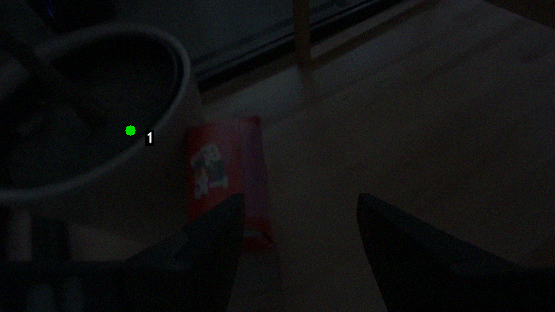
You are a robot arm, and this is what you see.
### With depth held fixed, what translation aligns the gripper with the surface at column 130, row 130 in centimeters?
Left 9.4 cm; up 1.6 cm

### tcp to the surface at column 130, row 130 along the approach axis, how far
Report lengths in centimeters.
~5.7 cm

